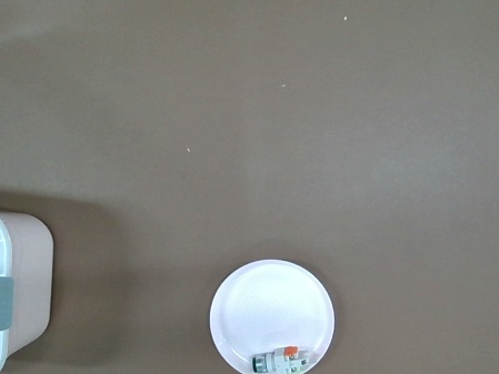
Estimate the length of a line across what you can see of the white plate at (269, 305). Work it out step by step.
Actual size ≈ 18.2 cm
Edges: (210, 320), (333, 320)
Size in pixels = 333 - 210 = 123 px
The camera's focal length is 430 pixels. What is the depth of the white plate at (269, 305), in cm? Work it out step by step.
Depth = focal length × actual size / size in pixels = 430 × 18.2 / 123 = 63.6 cm
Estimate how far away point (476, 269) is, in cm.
63.8
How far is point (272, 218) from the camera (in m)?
0.64
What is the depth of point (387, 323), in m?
0.65
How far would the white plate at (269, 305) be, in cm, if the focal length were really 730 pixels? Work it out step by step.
Depth = focal length × actual size / size in pixels = 730 × 18.2 / 123 = 108.0 cm
